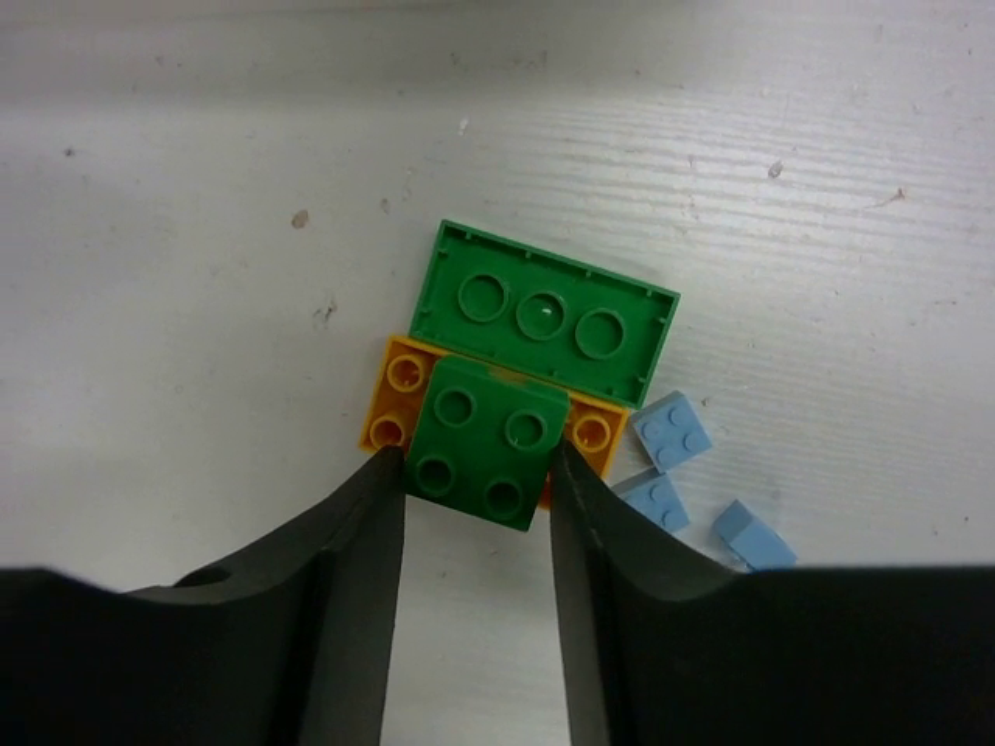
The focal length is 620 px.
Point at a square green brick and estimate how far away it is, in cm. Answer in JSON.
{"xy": [484, 443], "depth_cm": 13.7}
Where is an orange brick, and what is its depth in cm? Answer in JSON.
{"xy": [397, 397], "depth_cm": 15.8}
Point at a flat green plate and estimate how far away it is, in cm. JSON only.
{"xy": [546, 311], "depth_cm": 16.0}
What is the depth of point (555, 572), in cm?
12.1
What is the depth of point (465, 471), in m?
0.138
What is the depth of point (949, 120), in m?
0.157
